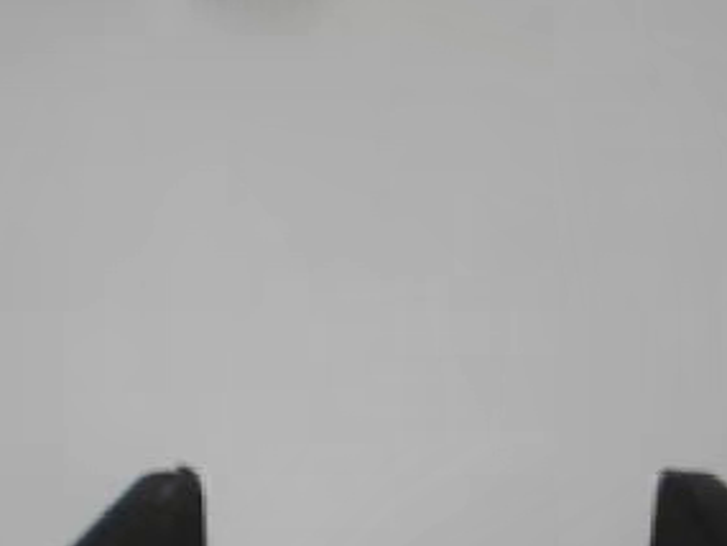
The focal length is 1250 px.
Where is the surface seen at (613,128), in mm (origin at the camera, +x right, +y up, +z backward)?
(85, 49, -421)

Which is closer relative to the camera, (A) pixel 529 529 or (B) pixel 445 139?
(A) pixel 529 529

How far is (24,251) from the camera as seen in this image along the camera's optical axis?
410mm

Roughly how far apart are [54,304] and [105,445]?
0.053 meters

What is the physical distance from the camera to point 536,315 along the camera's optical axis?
38.6 cm

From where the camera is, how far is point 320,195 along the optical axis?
0.414 meters

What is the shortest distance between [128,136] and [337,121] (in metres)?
0.072

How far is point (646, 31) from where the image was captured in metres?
0.442

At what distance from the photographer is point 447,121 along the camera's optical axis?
42.7cm

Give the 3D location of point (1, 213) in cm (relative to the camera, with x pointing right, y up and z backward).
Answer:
(-12.0, 2.0, -41.9)

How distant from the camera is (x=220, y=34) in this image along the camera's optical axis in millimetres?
454

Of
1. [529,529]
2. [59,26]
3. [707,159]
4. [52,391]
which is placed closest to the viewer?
[529,529]

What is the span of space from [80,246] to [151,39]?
0.089 metres

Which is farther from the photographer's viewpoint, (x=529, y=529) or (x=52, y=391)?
(x=52, y=391)

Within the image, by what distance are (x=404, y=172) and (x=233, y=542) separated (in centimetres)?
13.5

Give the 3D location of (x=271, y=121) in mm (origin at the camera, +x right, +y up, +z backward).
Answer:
(-32, 52, -432)

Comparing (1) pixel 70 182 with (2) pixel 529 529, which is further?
(1) pixel 70 182

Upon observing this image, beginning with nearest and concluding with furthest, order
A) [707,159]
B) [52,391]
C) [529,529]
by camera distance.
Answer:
[529,529]
[52,391]
[707,159]

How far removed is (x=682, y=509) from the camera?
10.8cm

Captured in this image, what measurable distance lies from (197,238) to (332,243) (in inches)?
1.74

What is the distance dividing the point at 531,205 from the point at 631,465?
0.093 meters

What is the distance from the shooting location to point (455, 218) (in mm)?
406

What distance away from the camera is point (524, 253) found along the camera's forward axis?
15.65 inches
